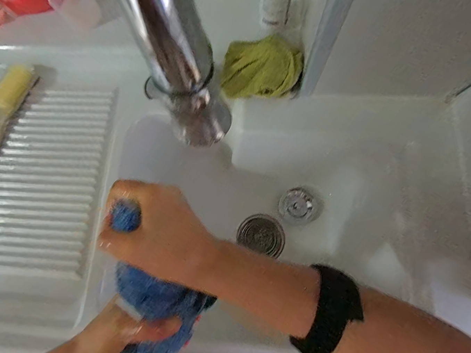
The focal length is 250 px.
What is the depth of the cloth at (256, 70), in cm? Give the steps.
Edge pixels: (222, 66), (303, 66)
Real span ≈ 12.4 cm
Span in the image = 303 − 222 = 81 px
Depth = focal length × real span ÷ span in the image = 250 × 12.4 ÷ 81 = 38.3 cm
